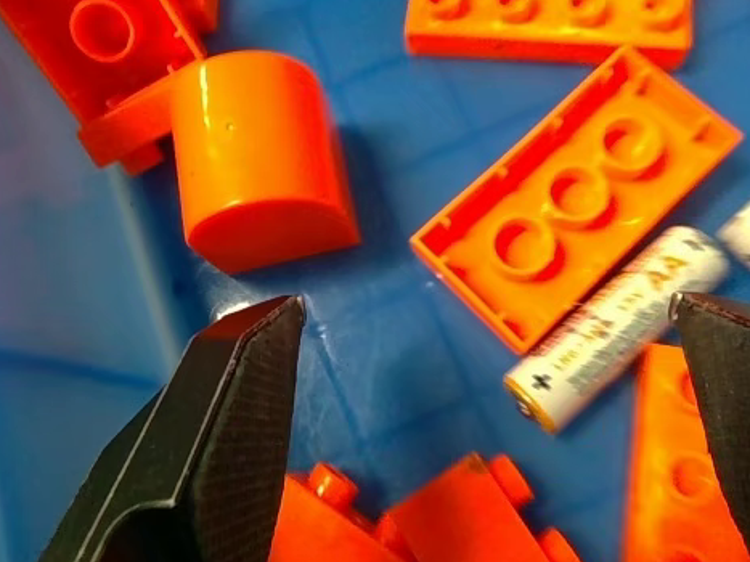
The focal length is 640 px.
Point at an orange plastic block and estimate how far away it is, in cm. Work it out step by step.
Position in the image: (533, 235)
Edge pixels: (465, 300), (679, 86)
Apparent size = √((679 - 465)² + (300 - 86)²) = 303 px
True size ≈ 6.3 cm
Depth = focal length × true size / apparent size = 640 × 6.3 / 303 = 13.3 cm
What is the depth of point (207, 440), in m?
0.063
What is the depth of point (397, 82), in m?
0.146
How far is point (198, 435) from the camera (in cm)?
6.3
